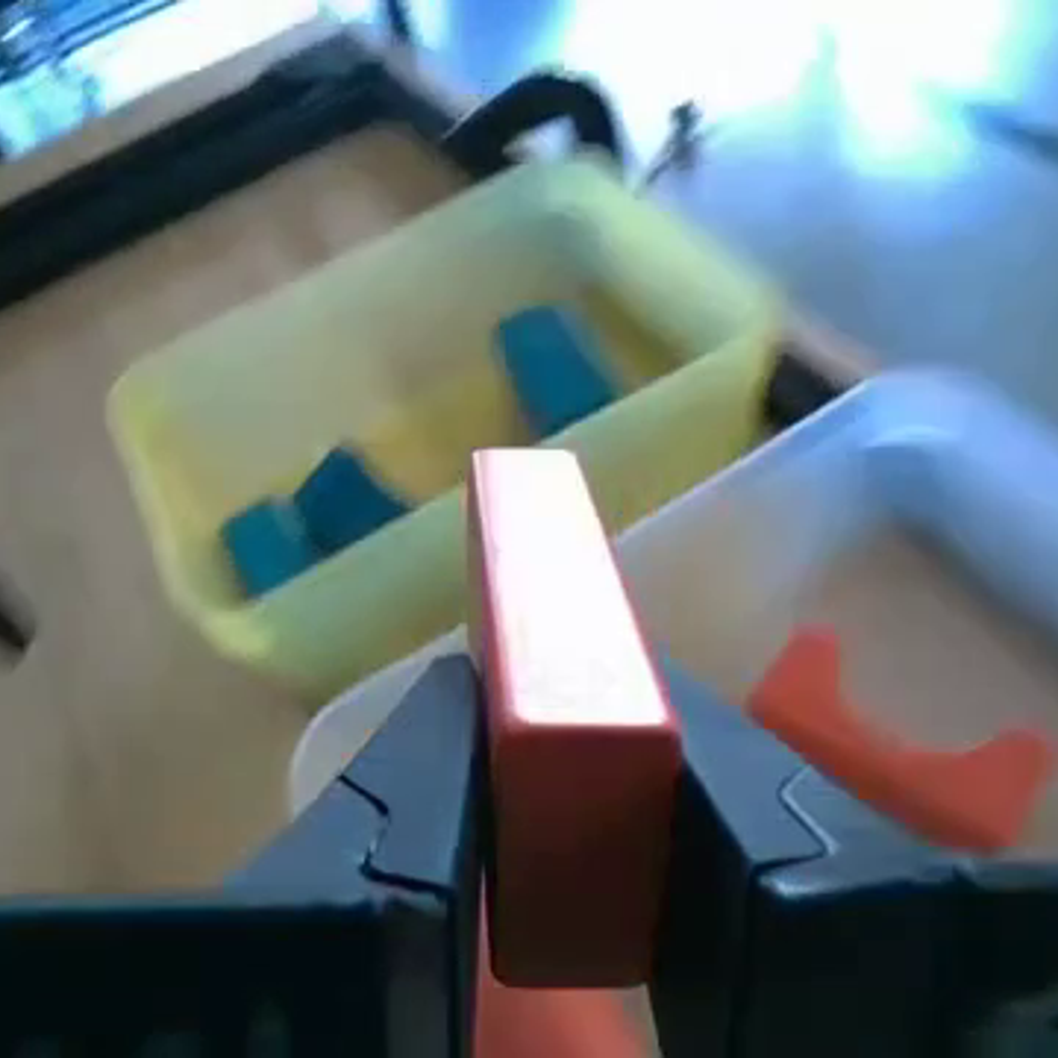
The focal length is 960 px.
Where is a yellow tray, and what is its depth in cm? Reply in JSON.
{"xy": [354, 362], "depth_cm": 35.9}
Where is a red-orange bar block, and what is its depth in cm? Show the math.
Pixel: (583, 721)
Opposite edges: (488, 722), (667, 711)
Span in pixels = √((667 − 488)² + (722 − 711)²) = 179 px
Real span ≈ 1.4 cm
Distance = focal length × real span / span in pixels = 960 × 1.4 / 179 = 7.5 cm
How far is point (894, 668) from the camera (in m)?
0.263
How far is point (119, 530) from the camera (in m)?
0.378
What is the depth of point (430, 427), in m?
0.376
